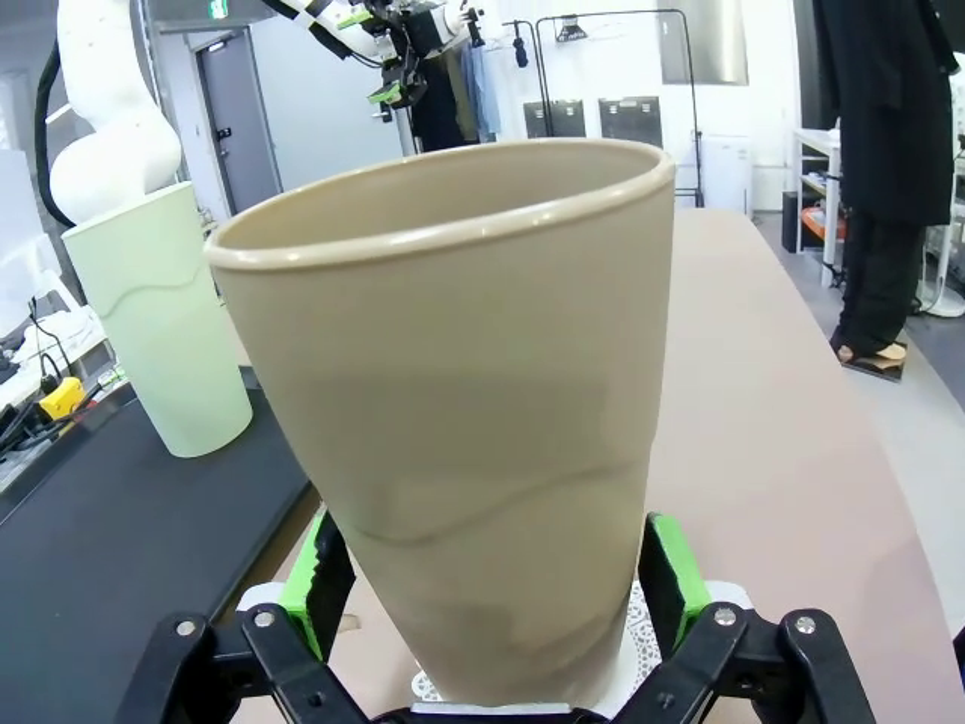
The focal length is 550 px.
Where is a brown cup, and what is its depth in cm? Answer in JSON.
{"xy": [450, 312], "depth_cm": 6.2}
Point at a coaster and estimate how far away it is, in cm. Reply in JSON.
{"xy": [638, 659], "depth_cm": 16.1}
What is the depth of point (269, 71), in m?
3.509
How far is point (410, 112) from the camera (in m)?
3.431
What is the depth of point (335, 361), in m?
0.067
